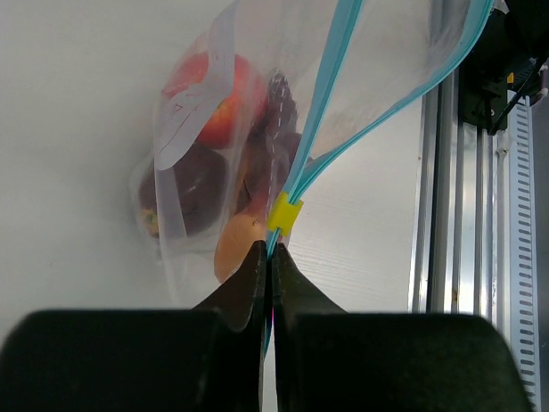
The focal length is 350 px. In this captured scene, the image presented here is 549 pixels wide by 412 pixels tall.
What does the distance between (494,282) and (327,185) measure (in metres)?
0.228

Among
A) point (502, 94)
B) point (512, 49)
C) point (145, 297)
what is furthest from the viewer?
point (502, 94)

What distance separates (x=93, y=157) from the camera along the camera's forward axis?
0.333 m

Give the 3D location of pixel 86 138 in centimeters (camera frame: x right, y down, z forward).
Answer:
(-18.2, -6.5, 33.6)

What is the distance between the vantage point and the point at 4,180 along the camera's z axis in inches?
12.22

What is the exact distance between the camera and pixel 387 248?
1.254 feet

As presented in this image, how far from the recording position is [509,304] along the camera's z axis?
39.9 centimetres

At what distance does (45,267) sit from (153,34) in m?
0.262

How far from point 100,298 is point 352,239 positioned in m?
0.252

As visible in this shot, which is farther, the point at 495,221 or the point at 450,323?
the point at 495,221

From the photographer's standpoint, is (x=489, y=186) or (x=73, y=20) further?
(x=489, y=186)

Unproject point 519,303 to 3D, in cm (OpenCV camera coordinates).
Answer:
(28.8, 11.5, 40.3)

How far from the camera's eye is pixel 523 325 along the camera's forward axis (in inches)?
15.64

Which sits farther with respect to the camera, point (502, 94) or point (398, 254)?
point (502, 94)

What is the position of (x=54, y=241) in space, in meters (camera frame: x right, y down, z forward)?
(-0.196, 0.031, 0.308)

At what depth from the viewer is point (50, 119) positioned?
13.07 inches

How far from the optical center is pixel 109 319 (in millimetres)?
33

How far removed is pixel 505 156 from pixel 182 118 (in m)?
0.430

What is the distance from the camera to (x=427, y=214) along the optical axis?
0.407 m

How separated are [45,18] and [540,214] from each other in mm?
622

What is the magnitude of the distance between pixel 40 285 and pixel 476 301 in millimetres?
444

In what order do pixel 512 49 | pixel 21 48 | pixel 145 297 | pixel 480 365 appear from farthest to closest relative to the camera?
pixel 512 49
pixel 21 48
pixel 145 297
pixel 480 365

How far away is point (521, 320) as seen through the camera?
15.67 inches
